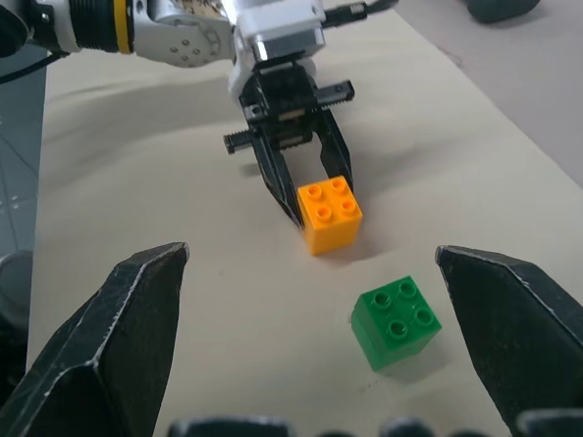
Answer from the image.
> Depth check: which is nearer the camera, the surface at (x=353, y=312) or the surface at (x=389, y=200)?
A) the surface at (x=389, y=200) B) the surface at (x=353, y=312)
B
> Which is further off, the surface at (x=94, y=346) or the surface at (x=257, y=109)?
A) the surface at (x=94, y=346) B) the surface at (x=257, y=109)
B
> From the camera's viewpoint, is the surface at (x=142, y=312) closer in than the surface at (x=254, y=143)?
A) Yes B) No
A
